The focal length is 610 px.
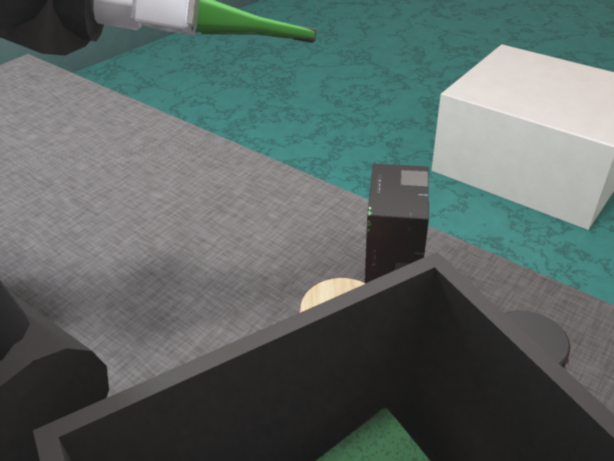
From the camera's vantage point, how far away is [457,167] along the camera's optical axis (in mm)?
2213

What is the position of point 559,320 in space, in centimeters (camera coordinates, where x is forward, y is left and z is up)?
(69.3, -28.8, -10.3)

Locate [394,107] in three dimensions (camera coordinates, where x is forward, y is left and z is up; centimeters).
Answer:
(267.4, -38.6, 54.1)

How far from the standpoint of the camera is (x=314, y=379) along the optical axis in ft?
1.503

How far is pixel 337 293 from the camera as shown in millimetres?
579

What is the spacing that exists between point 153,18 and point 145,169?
0.434 metres

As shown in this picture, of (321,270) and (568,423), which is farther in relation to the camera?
(321,270)

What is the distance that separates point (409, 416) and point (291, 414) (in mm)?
157

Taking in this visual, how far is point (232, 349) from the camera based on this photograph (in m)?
0.401

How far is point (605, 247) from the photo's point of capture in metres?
1.950

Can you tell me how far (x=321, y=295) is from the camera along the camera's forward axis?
22.73 inches

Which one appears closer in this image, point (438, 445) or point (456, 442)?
point (456, 442)

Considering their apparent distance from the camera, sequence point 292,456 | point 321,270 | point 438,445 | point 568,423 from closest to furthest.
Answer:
point 568,423, point 292,456, point 438,445, point 321,270

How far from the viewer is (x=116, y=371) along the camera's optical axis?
26.01 inches

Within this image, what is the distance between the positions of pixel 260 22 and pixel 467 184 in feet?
5.801

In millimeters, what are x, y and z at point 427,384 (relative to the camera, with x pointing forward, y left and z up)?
(531, -105, -134)

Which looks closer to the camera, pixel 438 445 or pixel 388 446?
pixel 388 446

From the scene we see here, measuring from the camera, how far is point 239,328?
2.298ft

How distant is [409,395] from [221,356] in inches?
8.87

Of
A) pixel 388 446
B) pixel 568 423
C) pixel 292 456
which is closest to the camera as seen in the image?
pixel 568 423

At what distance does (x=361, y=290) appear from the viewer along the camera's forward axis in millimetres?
437

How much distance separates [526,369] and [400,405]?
7.18 inches

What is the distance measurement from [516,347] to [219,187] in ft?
1.947
